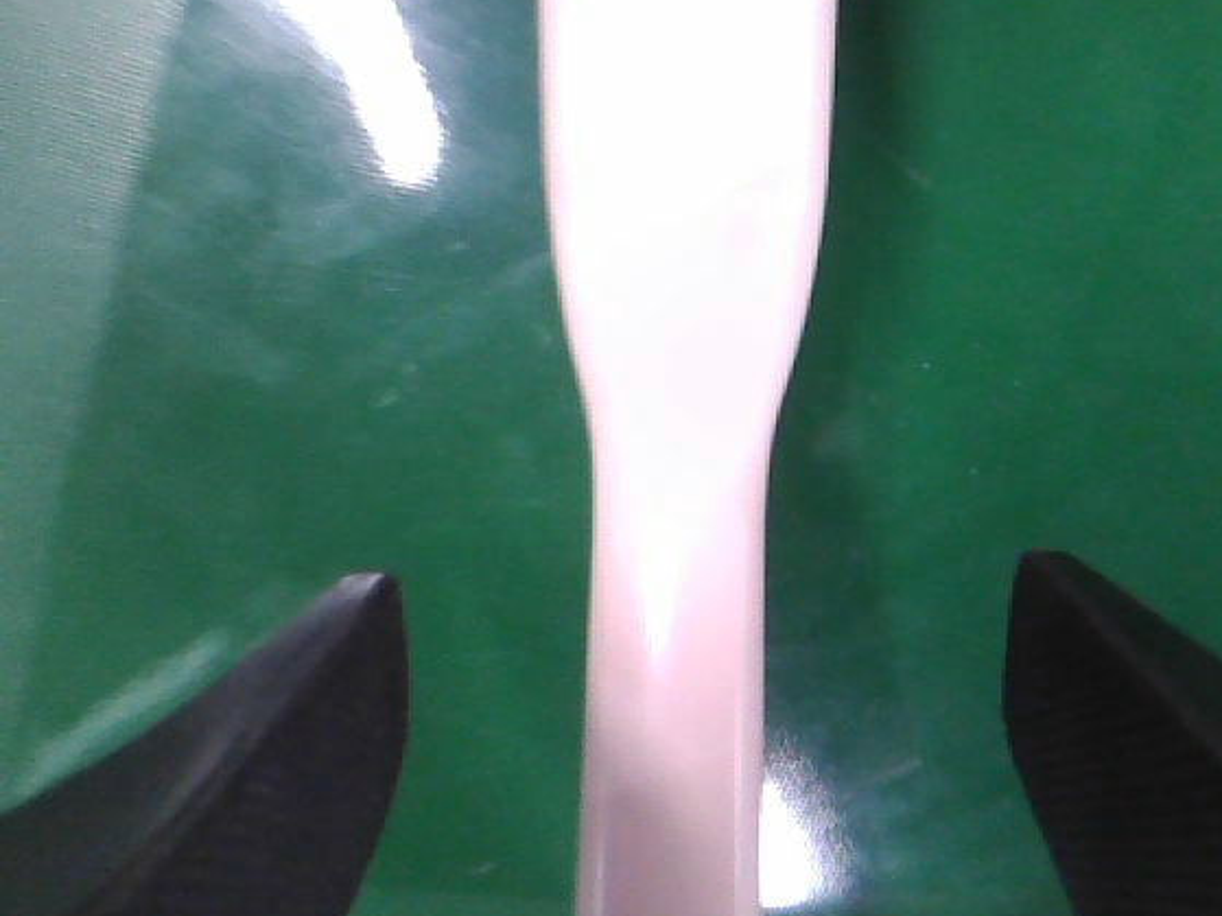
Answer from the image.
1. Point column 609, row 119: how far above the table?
55 mm.
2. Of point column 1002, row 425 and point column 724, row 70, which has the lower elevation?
Point column 1002, row 425.
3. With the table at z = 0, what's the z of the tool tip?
90 mm.
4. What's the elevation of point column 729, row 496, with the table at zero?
65 mm.
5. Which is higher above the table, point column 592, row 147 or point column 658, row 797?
Point column 658, row 797.
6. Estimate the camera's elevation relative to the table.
203 mm.
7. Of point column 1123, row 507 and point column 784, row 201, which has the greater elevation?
Point column 784, row 201.
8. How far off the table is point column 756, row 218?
59 mm.
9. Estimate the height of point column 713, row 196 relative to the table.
59 mm.
